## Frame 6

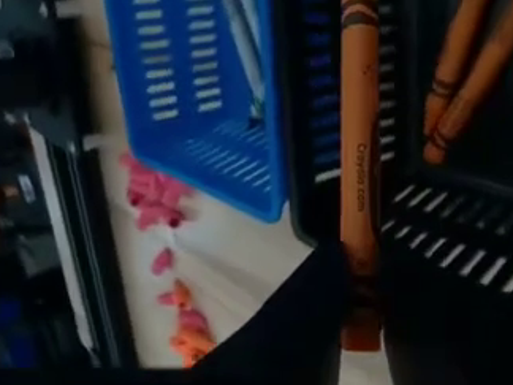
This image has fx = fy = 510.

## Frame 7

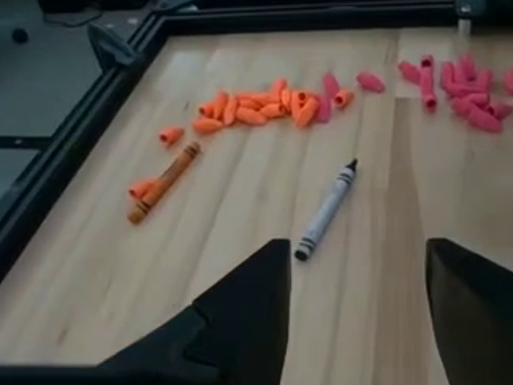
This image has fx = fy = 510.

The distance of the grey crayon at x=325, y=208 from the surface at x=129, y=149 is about 7.3 in.
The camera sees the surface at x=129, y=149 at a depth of 17.2 in.
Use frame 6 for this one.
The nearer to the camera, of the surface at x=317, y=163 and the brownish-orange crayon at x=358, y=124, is the brownish-orange crayon at x=358, y=124.
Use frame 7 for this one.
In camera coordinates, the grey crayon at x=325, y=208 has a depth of 13.3 in.
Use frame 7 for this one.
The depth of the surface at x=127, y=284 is 13.2 in.
